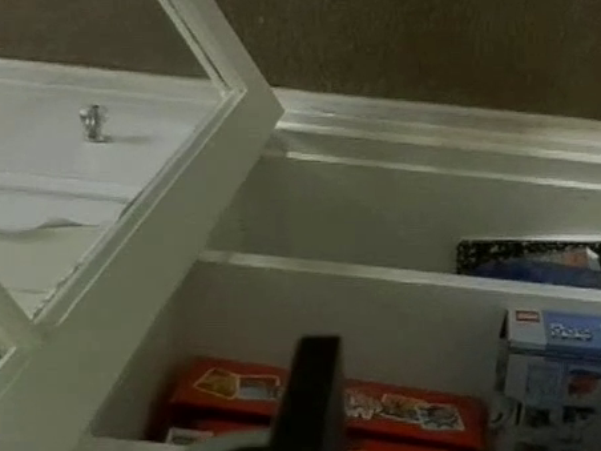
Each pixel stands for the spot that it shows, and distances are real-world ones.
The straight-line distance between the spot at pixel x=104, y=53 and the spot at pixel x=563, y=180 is 23.2in.
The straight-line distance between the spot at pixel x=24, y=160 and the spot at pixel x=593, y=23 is 26.3in.
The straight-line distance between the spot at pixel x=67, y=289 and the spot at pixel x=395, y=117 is 25.9in.
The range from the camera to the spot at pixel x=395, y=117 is 47.1in.
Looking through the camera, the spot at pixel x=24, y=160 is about 37.9in away.
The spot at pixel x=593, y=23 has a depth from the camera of 45.3in.
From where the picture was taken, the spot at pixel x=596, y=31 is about 45.5in away.
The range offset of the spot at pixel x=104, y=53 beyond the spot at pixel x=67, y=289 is 25.3in.
